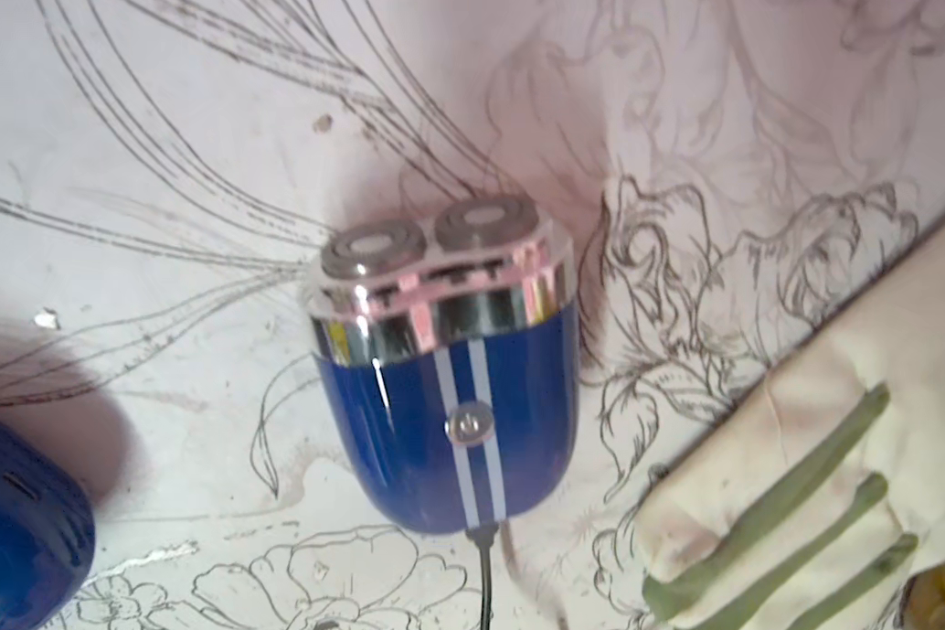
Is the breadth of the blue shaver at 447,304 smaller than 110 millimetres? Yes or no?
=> yes
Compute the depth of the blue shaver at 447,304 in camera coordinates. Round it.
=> 5 inches
